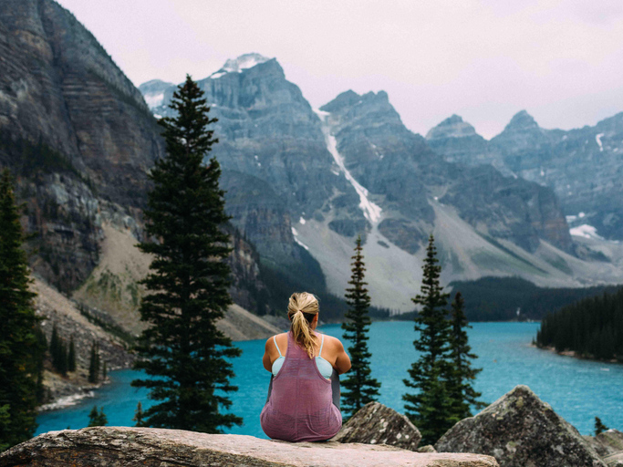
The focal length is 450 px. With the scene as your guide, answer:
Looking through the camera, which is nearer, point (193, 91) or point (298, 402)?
point (298, 402)

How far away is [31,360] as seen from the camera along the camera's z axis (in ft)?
156

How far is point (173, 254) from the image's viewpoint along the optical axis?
2214cm

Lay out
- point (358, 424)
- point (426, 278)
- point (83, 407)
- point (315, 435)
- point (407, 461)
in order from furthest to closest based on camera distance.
point (83, 407)
point (426, 278)
point (358, 424)
point (315, 435)
point (407, 461)

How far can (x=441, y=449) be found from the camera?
1024 centimetres

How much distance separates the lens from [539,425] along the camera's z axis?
9344 millimetres

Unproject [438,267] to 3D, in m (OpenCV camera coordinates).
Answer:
(10.85, 2.93, 38.35)

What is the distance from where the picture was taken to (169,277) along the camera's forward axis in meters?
21.5

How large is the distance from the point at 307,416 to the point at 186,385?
16628mm

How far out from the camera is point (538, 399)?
9.82 m

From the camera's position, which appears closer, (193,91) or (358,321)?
(193,91)

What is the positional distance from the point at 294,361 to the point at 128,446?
2.21 meters

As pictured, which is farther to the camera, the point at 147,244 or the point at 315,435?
the point at 147,244

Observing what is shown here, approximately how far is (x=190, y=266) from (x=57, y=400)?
191 feet

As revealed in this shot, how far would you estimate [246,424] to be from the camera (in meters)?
55.8

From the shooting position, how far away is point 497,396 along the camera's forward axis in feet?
222

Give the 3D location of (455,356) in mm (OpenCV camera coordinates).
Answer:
(12941, 11030, 40245)

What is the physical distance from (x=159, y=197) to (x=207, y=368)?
8698 mm

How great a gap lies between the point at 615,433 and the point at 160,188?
886 inches

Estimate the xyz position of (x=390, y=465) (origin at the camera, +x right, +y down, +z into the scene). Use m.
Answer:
(0.90, 2.63, 5.06)

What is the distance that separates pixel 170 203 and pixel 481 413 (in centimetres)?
1768

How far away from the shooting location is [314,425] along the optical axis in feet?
20.5

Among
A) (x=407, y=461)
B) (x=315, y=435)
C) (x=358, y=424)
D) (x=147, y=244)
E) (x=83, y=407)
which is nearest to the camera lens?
(x=407, y=461)
